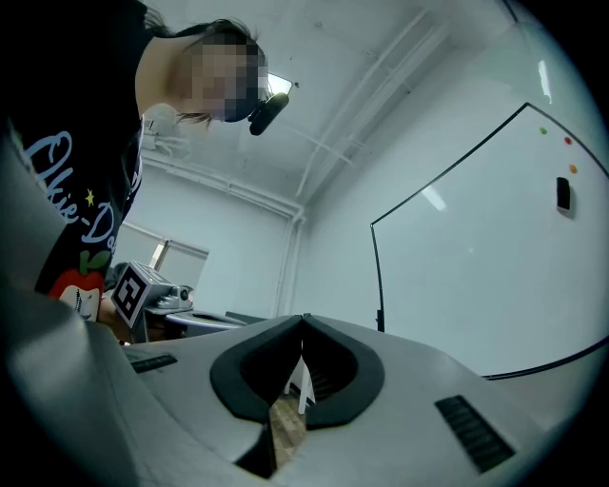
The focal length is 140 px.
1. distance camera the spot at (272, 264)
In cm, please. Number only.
210.6
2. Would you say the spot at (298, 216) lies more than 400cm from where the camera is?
No.
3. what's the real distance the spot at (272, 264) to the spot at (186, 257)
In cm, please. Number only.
126.4
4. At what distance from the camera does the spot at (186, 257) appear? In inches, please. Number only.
65.8
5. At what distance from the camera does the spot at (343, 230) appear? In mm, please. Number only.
1713
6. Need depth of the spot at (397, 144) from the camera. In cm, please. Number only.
119.5
